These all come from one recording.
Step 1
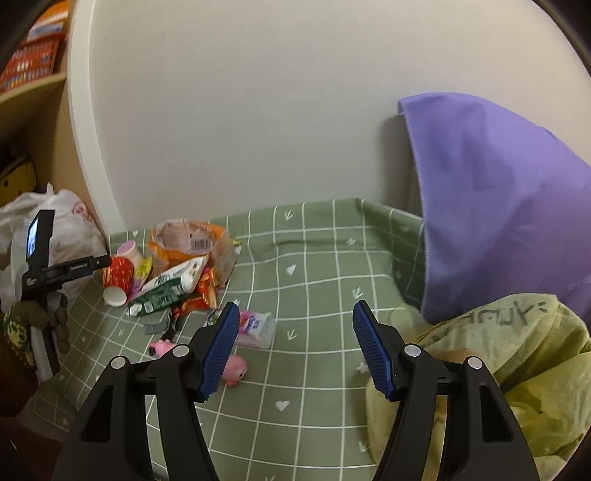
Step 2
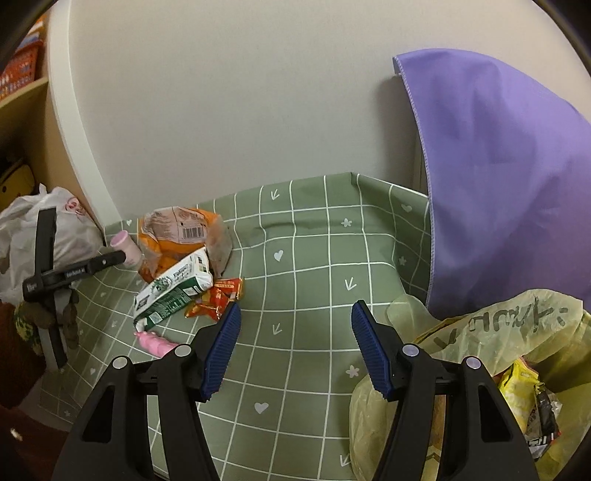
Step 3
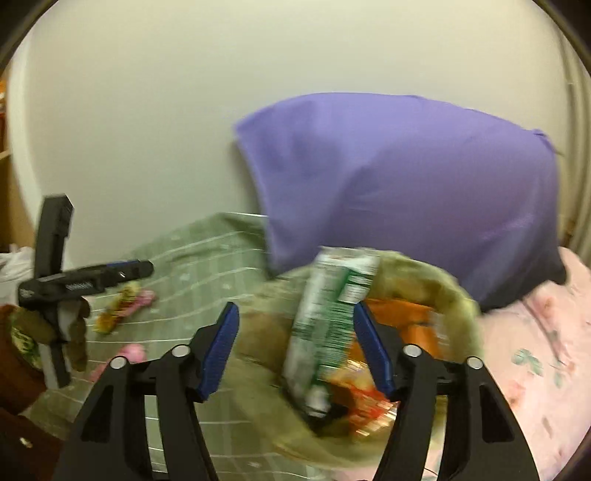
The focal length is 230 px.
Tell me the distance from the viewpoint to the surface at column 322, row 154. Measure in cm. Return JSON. {"value_cm": 30.8}
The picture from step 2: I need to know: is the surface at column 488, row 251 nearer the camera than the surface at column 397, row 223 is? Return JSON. {"value": true}
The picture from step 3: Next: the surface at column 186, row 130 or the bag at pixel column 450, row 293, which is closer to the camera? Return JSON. {"value": "bag at pixel column 450, row 293"}
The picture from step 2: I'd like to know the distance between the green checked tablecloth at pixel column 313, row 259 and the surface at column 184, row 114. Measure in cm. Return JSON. {"value_cm": 28.4}
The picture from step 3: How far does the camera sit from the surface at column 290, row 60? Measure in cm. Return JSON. {"value_cm": 31.1}
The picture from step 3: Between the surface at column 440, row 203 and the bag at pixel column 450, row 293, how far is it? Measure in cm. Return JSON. {"value_cm": 24.5}
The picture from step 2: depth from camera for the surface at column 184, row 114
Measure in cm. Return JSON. {"value_cm": 26.9}
